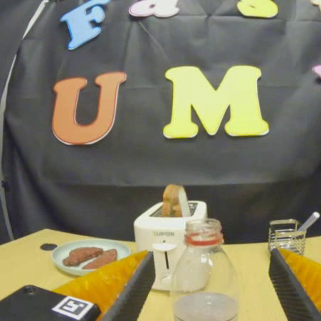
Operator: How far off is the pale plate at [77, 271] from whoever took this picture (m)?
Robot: Approximately 0.421 m.
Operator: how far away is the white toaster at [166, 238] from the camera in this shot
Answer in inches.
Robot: Approximately 13.8 in.
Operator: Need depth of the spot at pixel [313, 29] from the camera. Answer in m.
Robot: Approximately 0.675 m.
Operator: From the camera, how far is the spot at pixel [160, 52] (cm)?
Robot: Approximately 79.6 cm.
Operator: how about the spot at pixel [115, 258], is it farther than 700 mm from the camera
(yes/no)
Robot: No.
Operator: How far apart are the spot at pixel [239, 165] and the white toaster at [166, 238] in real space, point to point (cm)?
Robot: Approximately 42.3 cm.
